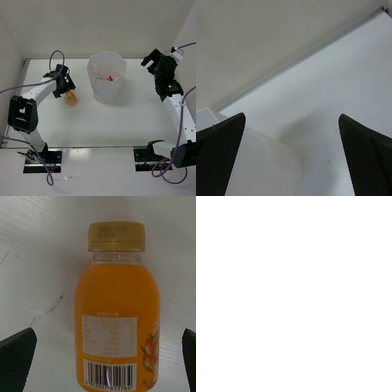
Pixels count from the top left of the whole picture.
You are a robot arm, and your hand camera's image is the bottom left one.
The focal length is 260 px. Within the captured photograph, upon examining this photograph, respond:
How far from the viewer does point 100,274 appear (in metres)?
0.167

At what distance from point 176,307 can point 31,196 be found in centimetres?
15.1

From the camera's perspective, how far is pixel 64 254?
20.2 cm

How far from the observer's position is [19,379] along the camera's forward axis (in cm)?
12.7

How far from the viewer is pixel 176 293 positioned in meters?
0.225

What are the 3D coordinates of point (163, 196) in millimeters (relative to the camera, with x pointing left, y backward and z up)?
(-50, -194, 74)

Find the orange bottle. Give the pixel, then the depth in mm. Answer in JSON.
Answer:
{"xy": [117, 328], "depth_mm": 160}

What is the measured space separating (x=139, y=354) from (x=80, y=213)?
4.35 inches

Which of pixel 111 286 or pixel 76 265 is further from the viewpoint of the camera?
pixel 76 265

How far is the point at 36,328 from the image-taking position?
0.735 feet

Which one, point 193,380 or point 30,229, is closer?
point 193,380

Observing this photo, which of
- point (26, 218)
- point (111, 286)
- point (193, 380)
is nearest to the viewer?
point (193, 380)

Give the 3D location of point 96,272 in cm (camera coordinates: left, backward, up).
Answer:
(0.1, -17.0, 1.4)

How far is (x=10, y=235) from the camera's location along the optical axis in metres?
0.193

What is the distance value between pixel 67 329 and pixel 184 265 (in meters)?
0.116

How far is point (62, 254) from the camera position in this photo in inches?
7.96

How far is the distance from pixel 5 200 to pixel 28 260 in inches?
1.74

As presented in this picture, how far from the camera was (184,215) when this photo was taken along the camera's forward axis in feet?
0.657
